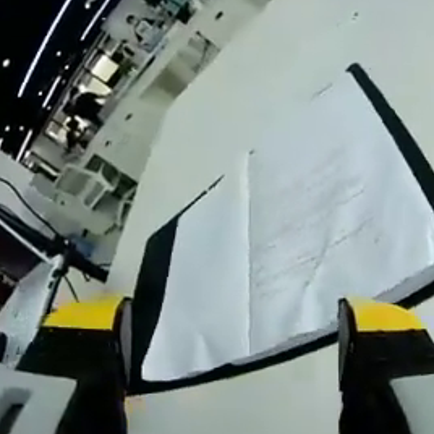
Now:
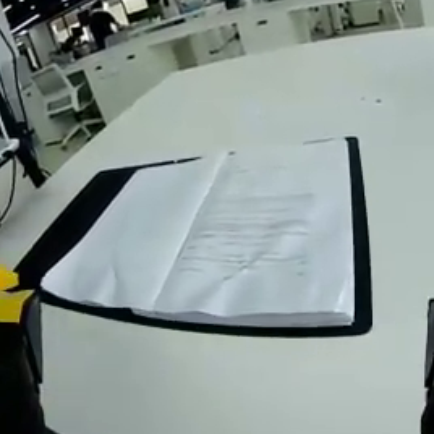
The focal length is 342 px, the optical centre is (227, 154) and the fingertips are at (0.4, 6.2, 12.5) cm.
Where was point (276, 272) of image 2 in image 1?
[352, 251]
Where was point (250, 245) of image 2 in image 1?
[313, 236]
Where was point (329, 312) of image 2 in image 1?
[427, 265]
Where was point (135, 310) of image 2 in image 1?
[235, 361]
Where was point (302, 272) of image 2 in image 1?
[377, 237]
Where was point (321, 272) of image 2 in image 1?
[398, 226]
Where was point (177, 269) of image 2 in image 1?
[256, 299]
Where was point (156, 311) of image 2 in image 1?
[255, 353]
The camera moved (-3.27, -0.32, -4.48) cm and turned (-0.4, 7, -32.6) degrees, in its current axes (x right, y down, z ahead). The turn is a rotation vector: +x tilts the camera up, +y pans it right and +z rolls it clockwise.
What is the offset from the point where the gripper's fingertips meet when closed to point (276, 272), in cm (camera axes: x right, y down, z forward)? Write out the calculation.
In image 1: (352, 251)
Lens distortion: large, but it mostly cancels out here
With the camera's turn undone = (352, 251) rotated by (0.4, -7, 32.6) degrees = (240, 285)
Shift in x = 240 - 276 = -36 px
Pixels from centre = 240 - 227 = 13 px
Depth = (focal length * move right - pixels from centre * move ahead) / shift = (342 * (-3.27) - 13 * (-4.48)) / (-36) = (-1118.34 - (-58.24)) / (-36) = -1060.1 / (-36) = 29.4 cm
Right of the camera ≈ 4.4 cm
Down from the camera ≈ 10.7 cm
From the fingertips = (right, down, depth) - fingertips = (4.4, 10.7, 29.4) - (0.4, 6.2, 12.5) = (4.0, 4.5, 16.9) cm
Between the fingers? no
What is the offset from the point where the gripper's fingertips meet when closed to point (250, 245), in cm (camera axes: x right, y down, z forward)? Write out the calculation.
In image 1: (313, 236)
Lens distortion: small
With the camera's turn undone = (313, 236) rotated by (0.4, -7, 32.6) degrees = (216, 254)
Shift in x = 216 - 250 = -34 px
Pixels from centre = 216 - 227 = -11 px
Depth = (focal length * move right - pixels from centre * move ahead) / shift = (342 * (-3.27) - (-11) * (-4.48)) / (-34) = (-1118.34 - 49.28) / (-34) = -1167.62 / (-34) = 34.3 cm
Right of the camera ≈ 2.3 cm
Down from the camera ≈ 9.4 cm
From the fingertips = (right, down, depth) - fingertips = (2.3, 9.4, 34.3) - (0.4, 6.2, 12.5) = (1.9, 3.2, 21.8) cm
Between the fingers? no
